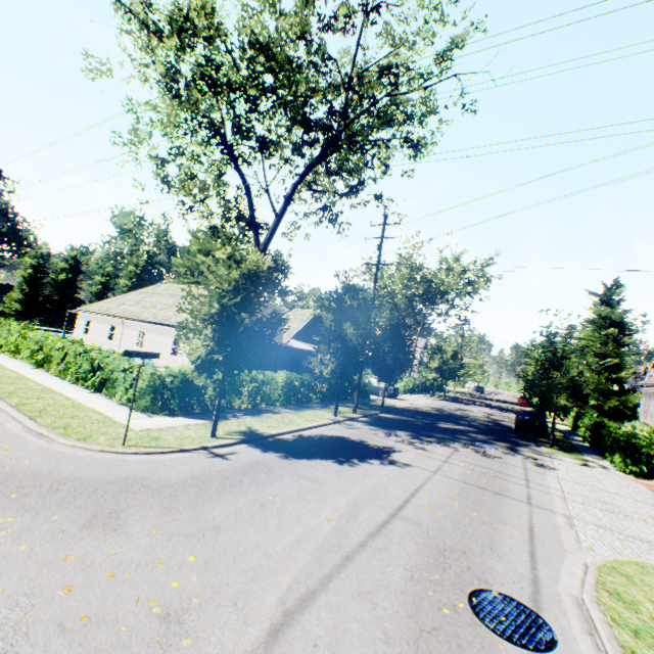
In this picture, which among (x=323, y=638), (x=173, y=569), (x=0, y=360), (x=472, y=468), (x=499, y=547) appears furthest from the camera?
(x=0, y=360)

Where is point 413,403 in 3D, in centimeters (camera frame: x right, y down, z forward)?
(791, 697, 2995)

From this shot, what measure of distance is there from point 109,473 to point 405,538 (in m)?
6.35

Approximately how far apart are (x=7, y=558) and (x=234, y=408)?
439 inches

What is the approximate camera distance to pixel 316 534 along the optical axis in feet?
19.8

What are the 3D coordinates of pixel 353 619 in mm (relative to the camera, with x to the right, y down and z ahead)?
(338, 3795, 4238)

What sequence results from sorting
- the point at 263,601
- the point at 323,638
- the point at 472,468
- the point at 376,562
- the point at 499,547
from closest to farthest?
1. the point at 323,638
2. the point at 263,601
3. the point at 376,562
4. the point at 499,547
5. the point at 472,468

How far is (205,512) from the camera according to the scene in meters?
6.18

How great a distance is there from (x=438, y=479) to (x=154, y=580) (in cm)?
839

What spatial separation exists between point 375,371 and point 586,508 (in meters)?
15.0

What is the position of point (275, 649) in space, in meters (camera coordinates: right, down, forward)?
(-0.58, 3.60, 3.65)

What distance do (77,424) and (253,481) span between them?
580 cm

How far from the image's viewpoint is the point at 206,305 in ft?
33.9

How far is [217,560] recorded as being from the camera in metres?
4.92

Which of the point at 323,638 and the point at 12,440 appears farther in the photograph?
the point at 12,440

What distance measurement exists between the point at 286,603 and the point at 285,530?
5.58ft

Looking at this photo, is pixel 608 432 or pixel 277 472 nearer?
pixel 277 472

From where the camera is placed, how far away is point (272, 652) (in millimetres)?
3607

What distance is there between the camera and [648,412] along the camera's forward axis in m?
24.2

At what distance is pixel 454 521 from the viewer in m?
7.54

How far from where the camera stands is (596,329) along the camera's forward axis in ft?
104

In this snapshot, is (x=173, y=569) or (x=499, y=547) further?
(x=499, y=547)

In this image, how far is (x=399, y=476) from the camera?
9914mm
